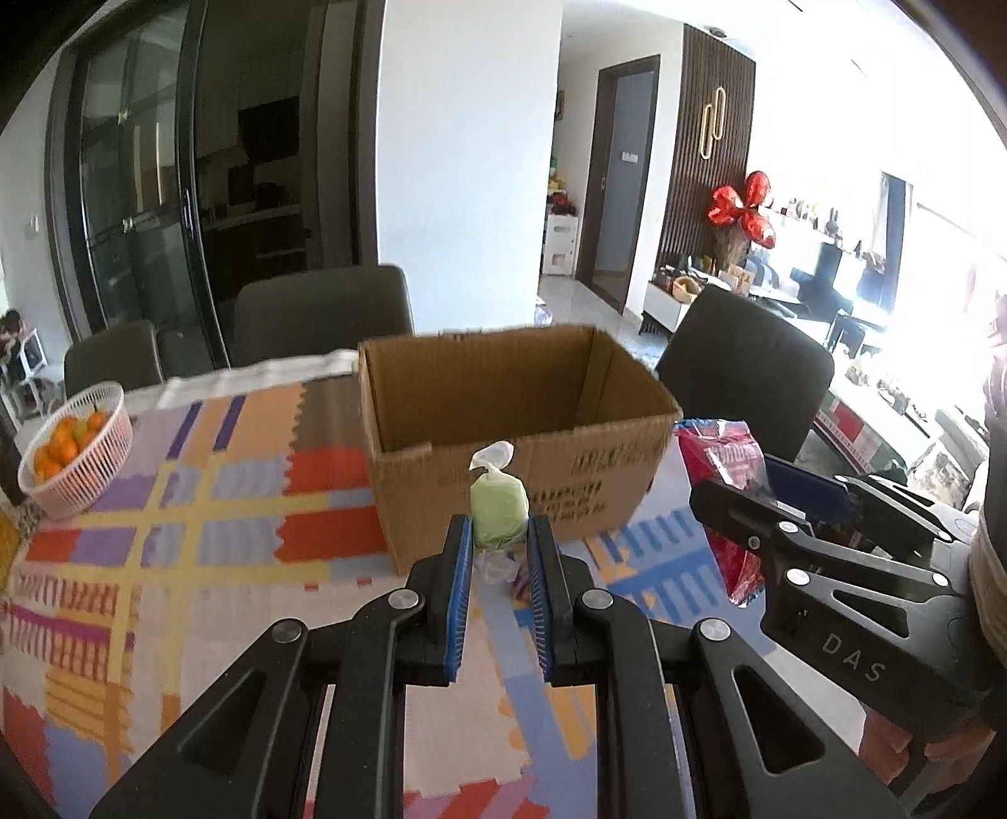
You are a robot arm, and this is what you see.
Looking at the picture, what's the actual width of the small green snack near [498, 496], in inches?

roughly 0.7 in

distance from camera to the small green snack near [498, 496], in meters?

Maybe 0.125 m.

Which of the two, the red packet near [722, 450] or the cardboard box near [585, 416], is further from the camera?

The cardboard box, I'd say.

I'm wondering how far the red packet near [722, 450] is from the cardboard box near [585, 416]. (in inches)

Close to 11.3 in.

